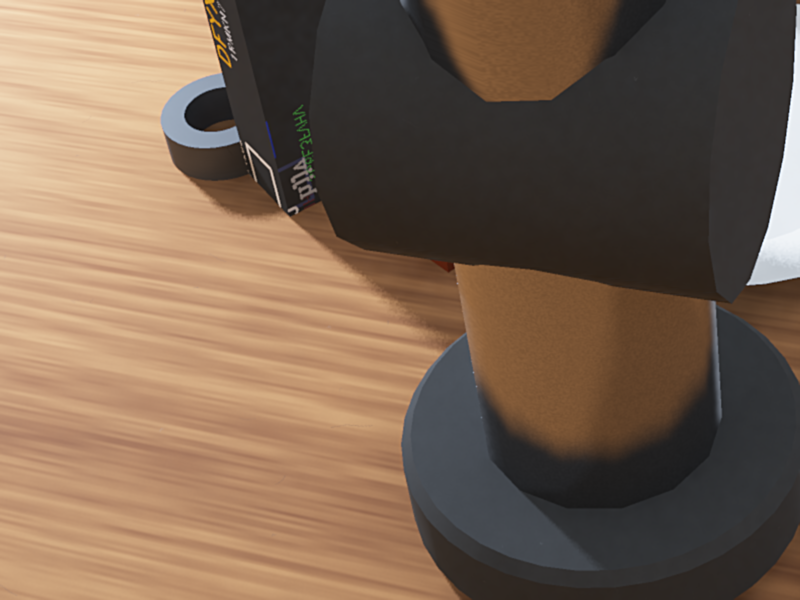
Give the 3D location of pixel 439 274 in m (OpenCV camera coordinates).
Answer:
(0.016, -0.010, 0.808)

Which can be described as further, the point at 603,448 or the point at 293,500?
the point at 293,500

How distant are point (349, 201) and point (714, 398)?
0.16 m

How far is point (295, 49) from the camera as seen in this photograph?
799 mm

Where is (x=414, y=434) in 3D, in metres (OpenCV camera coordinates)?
(0.005, 0.048, 0.699)

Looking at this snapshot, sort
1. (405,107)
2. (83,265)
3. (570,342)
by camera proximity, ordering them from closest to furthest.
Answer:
(405,107), (570,342), (83,265)

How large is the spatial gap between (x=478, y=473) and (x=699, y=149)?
0.632ft

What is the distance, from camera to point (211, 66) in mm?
936

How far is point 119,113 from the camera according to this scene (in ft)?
3.02

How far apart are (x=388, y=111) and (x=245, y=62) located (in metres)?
0.25

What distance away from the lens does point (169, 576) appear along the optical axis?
715 millimetres

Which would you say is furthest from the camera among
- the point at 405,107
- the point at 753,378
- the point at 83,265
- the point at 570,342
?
the point at 83,265

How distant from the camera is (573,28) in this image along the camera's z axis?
524 mm

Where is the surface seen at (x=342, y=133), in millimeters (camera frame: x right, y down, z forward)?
(-16, -48, 565)

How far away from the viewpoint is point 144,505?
2.433 feet

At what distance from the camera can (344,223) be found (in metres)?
0.59

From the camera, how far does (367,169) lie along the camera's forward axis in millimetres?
568

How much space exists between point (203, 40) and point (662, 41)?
457mm

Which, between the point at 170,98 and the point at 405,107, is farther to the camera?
the point at 170,98

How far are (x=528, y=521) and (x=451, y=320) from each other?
0.14 m

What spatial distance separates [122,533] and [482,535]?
149 millimetres

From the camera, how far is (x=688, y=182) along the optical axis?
1.740 feet
